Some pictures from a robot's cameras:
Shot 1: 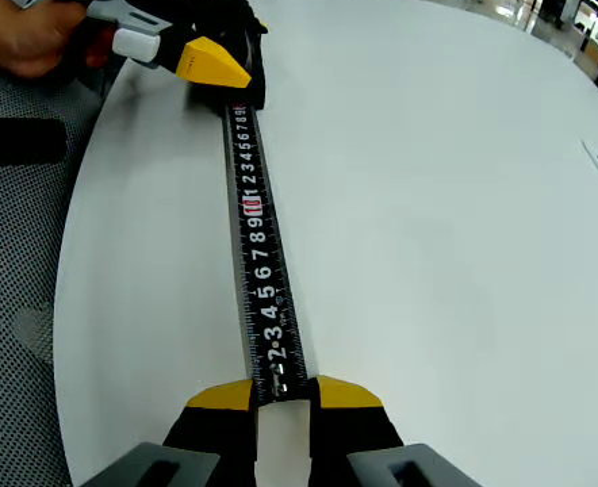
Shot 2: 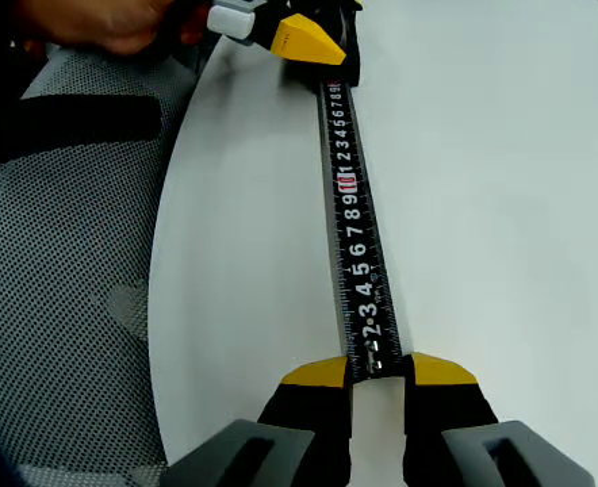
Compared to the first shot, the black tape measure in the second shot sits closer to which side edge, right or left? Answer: right
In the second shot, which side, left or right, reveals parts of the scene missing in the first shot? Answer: left
